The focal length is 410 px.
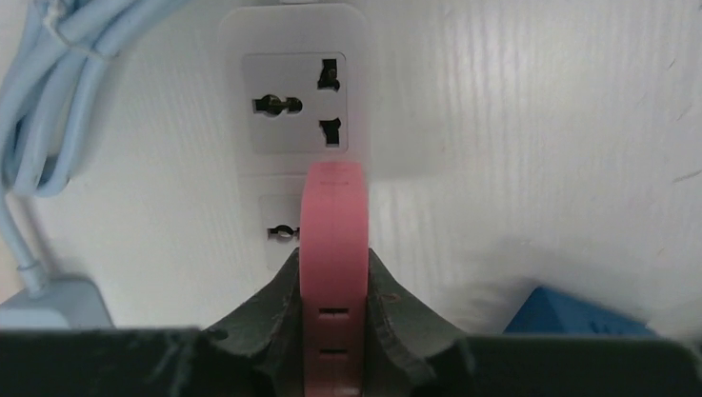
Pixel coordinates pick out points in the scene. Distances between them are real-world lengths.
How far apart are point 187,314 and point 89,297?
55 millimetres

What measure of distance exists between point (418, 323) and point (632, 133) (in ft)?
0.464

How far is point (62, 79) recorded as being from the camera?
0.152m

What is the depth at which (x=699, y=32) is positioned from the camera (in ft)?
0.498

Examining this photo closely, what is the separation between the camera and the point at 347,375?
0.366ft

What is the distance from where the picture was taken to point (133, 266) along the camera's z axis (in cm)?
21.5

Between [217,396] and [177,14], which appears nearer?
[217,396]

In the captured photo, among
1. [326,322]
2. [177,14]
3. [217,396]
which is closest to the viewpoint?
[217,396]

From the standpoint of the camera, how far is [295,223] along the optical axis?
0.194m

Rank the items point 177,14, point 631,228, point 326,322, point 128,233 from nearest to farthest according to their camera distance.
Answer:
1. point 326,322
2. point 177,14
3. point 631,228
4. point 128,233

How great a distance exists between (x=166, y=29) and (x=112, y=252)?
12.1 cm

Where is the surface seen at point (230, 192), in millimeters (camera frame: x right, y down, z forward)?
(-58, -3, 193)

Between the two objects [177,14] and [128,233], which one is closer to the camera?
[177,14]

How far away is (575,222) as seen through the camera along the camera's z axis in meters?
0.183

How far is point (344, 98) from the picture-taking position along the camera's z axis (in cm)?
17.0

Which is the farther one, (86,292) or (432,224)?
(86,292)

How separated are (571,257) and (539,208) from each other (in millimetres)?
30

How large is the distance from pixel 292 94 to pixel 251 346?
123 mm

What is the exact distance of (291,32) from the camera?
0.158 meters

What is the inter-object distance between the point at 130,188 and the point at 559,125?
19.6cm

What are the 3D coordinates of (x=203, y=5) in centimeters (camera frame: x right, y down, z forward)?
(-5.8, -7.6, 15.9)

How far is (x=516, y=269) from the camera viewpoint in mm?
195

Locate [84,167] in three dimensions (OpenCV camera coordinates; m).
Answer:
(-0.130, -0.015, 0.194)
